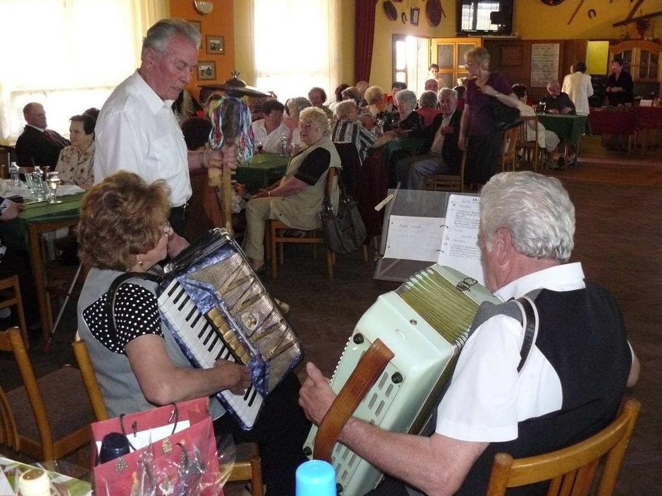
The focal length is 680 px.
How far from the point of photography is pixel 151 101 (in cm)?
272

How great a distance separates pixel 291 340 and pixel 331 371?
4.73 ft

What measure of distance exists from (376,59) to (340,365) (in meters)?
11.0

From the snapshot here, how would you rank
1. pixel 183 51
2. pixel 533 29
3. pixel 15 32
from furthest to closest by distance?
pixel 533 29 > pixel 15 32 > pixel 183 51

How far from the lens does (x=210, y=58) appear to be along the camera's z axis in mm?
8352

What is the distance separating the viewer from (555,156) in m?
10.3

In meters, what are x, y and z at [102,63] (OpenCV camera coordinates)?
(-2.41, -1.94, 7.22)

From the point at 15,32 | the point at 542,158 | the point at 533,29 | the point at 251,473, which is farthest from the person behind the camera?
the point at 533,29

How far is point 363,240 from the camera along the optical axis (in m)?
4.62

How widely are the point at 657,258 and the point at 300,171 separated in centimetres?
284

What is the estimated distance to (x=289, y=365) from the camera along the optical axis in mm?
2012

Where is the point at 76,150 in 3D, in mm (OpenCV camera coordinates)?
(-1754, -673, 4719)

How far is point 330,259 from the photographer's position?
4.82 meters

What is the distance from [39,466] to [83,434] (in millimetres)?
834

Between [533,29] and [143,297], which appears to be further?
[533,29]

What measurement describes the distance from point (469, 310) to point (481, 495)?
0.41m

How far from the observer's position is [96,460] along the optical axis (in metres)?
1.07

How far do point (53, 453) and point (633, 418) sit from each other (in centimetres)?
149

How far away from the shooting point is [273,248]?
4816 mm

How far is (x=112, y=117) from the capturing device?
263 cm

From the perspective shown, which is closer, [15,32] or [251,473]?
[251,473]

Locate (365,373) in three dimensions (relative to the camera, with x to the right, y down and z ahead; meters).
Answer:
(0.07, 0.24, 1.29)

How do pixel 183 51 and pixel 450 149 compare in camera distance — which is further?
pixel 450 149
